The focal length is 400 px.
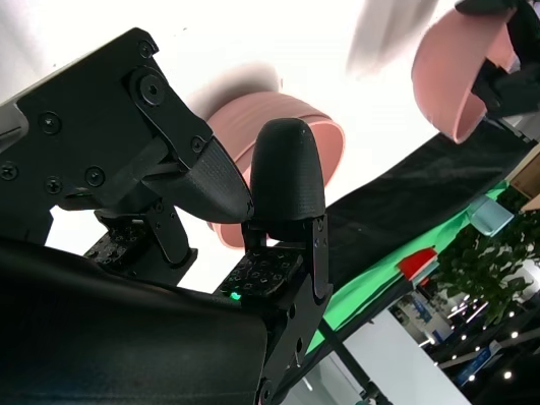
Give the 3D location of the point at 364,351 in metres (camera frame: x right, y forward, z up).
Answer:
(0.381, 1.585, -0.601)

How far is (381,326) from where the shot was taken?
1.63m

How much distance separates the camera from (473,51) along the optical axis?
0.31m

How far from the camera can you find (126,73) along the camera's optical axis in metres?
0.08

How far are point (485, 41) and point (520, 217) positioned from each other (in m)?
2.77

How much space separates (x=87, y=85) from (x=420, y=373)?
5.862 ft

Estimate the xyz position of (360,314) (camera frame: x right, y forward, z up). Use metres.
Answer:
(0.277, 1.212, -0.345)

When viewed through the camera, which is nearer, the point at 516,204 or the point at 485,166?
the point at 485,166

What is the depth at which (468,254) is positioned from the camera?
8.634 feet

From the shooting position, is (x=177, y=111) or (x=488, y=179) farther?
(x=488, y=179)

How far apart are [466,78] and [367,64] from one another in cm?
12.7

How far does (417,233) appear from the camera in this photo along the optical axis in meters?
0.85

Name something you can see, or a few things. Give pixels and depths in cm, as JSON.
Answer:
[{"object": "held bowl", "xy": [457, 70], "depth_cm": 32.3}]

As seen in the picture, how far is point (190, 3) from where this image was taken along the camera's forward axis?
0.24 meters

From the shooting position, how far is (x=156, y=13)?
0.23m

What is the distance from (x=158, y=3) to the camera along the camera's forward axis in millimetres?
226
